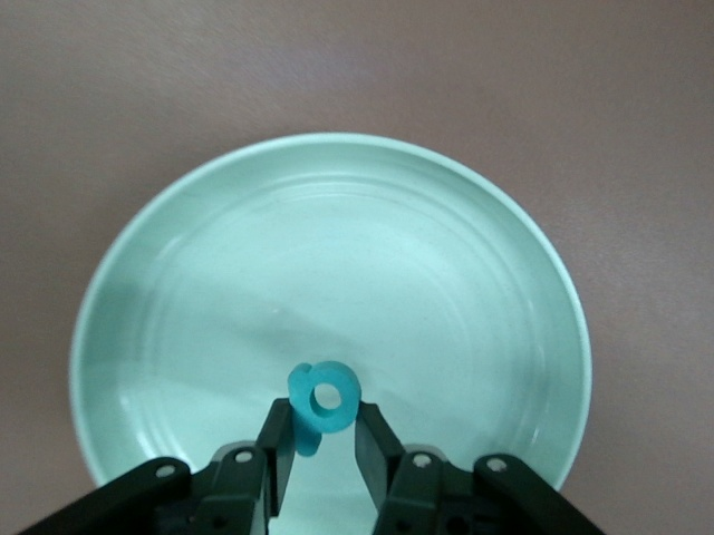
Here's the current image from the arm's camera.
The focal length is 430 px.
### From this vantage point, how far off is the surface at [632, 401]? Tell me briefly.
Looks like 200 millimeters.

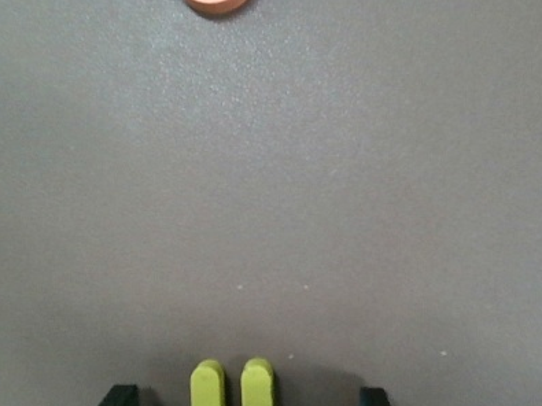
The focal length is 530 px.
### From this vantage point, how far off is the surface at [345, 92]? Tell me briefly.
Looks like 158 millimeters.

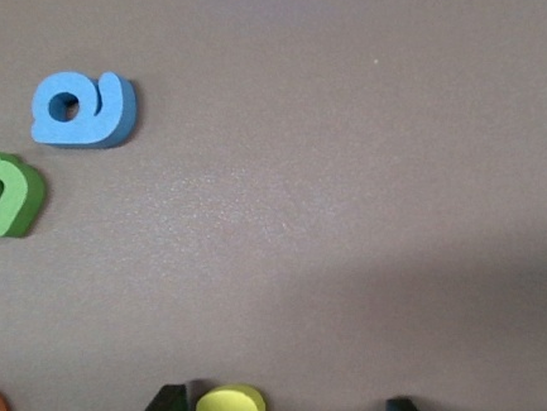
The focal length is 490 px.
### From this vantage point, how far off is the surface at [360, 300]? Tell me briefly.
Looks like 147 millimeters.

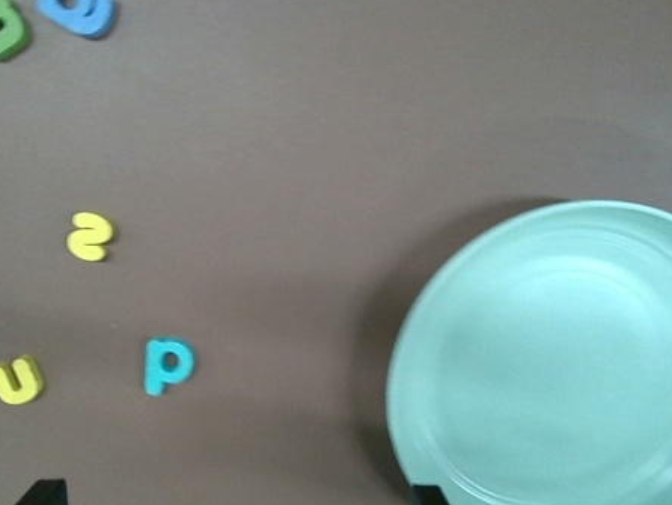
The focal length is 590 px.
### From this vantage point, how far off is the surface at [360, 183]? Tell me briefly.
Looks like 311 millimeters.

